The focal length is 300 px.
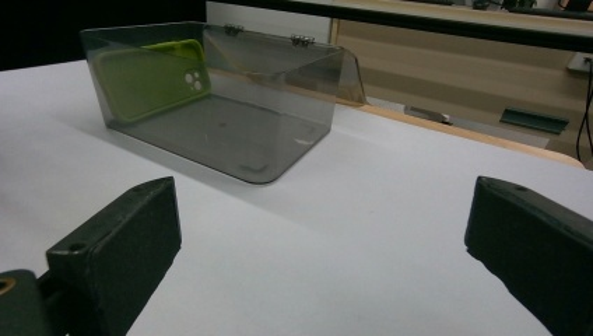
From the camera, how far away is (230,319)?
0.162 m

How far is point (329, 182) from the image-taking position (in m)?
0.283

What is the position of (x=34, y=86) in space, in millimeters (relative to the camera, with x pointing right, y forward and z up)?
(-370, 427, 117)

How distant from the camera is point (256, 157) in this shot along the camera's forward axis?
0.256m

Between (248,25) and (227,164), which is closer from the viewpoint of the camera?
(227,164)

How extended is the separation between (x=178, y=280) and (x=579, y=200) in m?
0.364

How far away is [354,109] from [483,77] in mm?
1057

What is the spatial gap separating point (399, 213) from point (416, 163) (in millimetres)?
100

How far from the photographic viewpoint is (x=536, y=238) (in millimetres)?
70

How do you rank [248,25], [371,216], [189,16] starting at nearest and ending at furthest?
[371,216], [189,16], [248,25]

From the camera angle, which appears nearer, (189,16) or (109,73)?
(109,73)

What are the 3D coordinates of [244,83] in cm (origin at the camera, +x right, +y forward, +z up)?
(-3.8, 22.6, 6.3)

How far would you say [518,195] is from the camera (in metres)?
0.077

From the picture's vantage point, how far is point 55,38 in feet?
3.427

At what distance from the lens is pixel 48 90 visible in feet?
1.383

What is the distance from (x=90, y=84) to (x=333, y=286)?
18.59 inches

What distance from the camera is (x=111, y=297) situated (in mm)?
61

